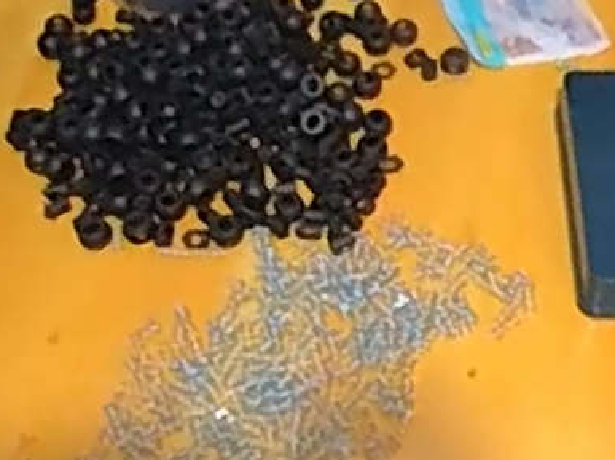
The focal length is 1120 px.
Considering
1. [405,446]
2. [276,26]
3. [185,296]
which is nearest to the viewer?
[405,446]

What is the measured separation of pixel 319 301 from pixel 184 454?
0.101 meters

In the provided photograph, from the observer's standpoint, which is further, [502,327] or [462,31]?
[462,31]

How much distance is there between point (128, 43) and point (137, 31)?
0.69 inches

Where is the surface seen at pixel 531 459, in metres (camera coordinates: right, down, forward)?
(0.102, 0.104, 0.513)

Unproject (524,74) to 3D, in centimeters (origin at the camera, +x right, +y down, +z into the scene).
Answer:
(13.0, -9.3, 65.7)

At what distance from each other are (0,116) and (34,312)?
0.139 m

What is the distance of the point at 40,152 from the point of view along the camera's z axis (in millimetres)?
619

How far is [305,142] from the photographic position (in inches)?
24.39

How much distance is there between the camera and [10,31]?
73.8cm

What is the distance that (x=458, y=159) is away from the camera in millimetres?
627

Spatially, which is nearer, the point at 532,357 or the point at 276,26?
the point at 532,357

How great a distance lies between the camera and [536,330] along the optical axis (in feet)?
1.825

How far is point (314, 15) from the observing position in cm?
68.8

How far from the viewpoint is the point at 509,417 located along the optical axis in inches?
20.77

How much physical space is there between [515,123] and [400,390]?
18.6 cm

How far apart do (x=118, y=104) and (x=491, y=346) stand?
0.246 meters

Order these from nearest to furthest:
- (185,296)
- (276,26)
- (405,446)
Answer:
(405,446) → (185,296) → (276,26)

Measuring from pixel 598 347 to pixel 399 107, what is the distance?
18.8 cm

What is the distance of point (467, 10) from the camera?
0.692 meters

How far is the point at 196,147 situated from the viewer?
61.9 cm

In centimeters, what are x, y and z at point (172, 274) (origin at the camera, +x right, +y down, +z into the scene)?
(-6.9, 2.3, 58.5)

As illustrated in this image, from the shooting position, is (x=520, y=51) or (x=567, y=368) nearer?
(x=567, y=368)
